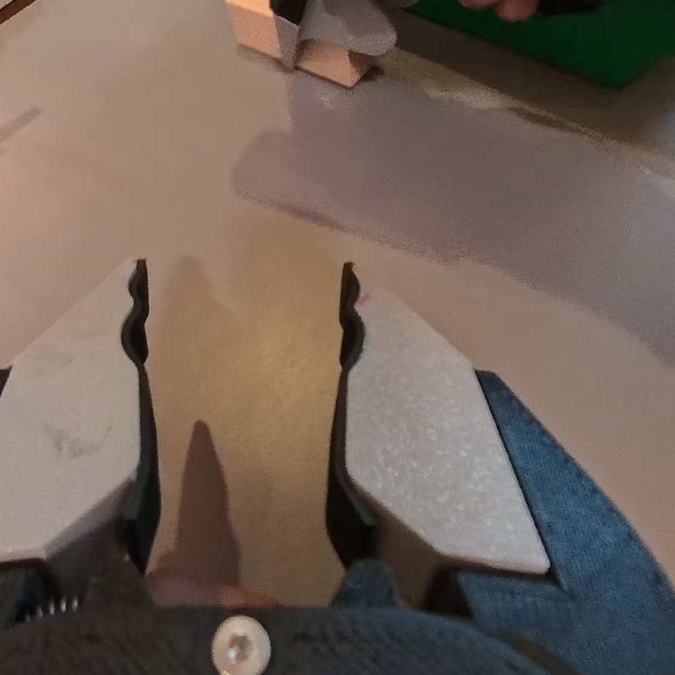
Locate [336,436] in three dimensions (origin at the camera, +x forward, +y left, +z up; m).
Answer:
(0.081, 0.001, -0.015)

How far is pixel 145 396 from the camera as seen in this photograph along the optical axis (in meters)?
0.082

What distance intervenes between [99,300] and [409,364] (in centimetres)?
6.8

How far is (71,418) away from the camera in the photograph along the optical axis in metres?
0.075

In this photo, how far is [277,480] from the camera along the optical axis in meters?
0.185

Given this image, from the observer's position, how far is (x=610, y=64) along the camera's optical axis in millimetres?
261

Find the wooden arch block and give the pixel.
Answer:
[257,19]

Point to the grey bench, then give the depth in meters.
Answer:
(105, 178), 0.249 meters

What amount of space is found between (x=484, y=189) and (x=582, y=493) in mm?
194

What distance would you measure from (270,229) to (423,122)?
4.07 inches

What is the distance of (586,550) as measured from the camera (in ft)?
0.236

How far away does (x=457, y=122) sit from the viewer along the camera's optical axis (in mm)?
266

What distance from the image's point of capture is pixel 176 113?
0.271m

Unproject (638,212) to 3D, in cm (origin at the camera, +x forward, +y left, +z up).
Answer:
(24.0, -12.6, 5.6)

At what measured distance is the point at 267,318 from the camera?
213mm
